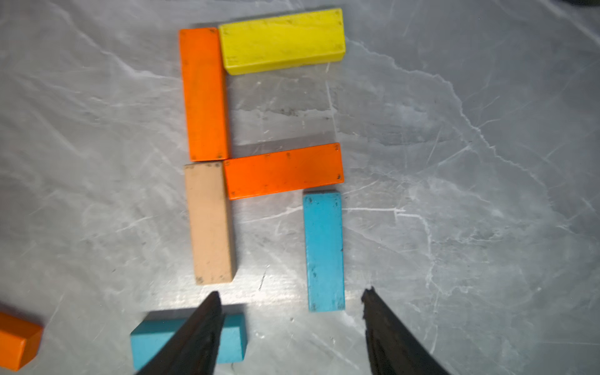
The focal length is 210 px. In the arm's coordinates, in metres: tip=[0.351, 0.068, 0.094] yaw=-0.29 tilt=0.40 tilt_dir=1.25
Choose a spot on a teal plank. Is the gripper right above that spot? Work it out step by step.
Teal plank: pixel (325, 252)
Where the gripper would land: (294, 239)
Error right in the image ≈ 0.025 m
Error up in the image ≈ -0.005 m
Image right, in the arm's axes = (cos(yaw), sin(yaw)) = (cos(-0.29), sin(-0.29)) = (0.958, -0.286)
Image up, in the arm's axes = (-sin(yaw), cos(yaw)) = (0.286, 0.958)
Move = error right · image right + error up · image up = 0.025 · (0.958, -0.286) + (-0.005) · (0.286, 0.958) = (0.023, -0.012) m
New position = tip + move = (0.351, 0.068) + (0.023, -0.012) = (0.374, 0.056) m
Length of the move = √(0.023² + (-0.012)²) = 0.026 m
Lined up (within 0.02 m)? 0.026 ≥ 0.02, so no
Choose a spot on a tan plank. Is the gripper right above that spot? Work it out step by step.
Tan plank: pixel (211, 227)
Where the gripper would land: (294, 239)
Error right in the image ≈ -0.064 m
Error up in the image ≈ 0.013 m
Image right, in the arm's axes = (cos(yaw), sin(yaw)) = (cos(-0.29), sin(-0.29)) = (0.958, -0.286)
Image up, in the arm's axes = (-sin(yaw), cos(yaw)) = (0.286, 0.958)
Move = error right · image right + error up · image up = -0.064 · (0.958, -0.286) + 0.013 · (0.286, 0.958) = (-0.058, 0.031) m
New position = tip + move = (0.351, 0.068) + (-0.058, 0.031) = (0.293, 0.099) m
Length of the move = √((-0.058)² + 0.031²) = 0.066 m
Lined up (within 0.02 m)? 0.066 ≥ 0.02, so no
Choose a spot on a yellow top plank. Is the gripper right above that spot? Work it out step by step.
Yellow top plank: pixel (280, 40)
Where the gripper would land: (294, 239)
Error right in the image ≈ -0.011 m
Error up in the image ≈ 0.144 m
Image right, in the arm's axes = (cos(yaw), sin(yaw)) = (cos(-0.29), sin(-0.29)) = (0.958, -0.286)
Image up, in the arm's axes = (-sin(yaw), cos(yaw)) = (0.286, 0.958)
Move = error right · image right + error up · image up = -0.011 · (0.958, -0.286) + 0.144 · (0.286, 0.958) = (0.031, 0.141) m
New position = tip + move = (0.351, 0.068) + (0.031, 0.141) = (0.382, 0.209) m
Length of the move = √(0.031² + 0.141²) = 0.144 m
Lined up (within 0.02 m)? 0.144 ≥ 0.02, so no
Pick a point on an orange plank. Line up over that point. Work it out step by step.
Orange plank: pixel (202, 81)
Where the gripper would land: (294, 239)
Error right in the image ≈ -0.068 m
Error up in the image ≈ 0.116 m
Image right, in the arm's axes = (cos(yaw), sin(yaw)) = (cos(-0.29), sin(-0.29)) = (0.958, -0.286)
Image up, in the arm's axes = (-sin(yaw), cos(yaw)) = (0.286, 0.958)
Move = error right · image right + error up · image up = -0.068 · (0.958, -0.286) + 0.116 · (0.286, 0.958) = (-0.032, 0.131) m
New position = tip + move = (0.351, 0.068) + (-0.032, 0.131) = (0.319, 0.199) m
Length of the move = √((-0.032)² + 0.131²) = 0.135 m
Lined up already (within 0.02 m)? 0.135 ≥ 0.02, so no
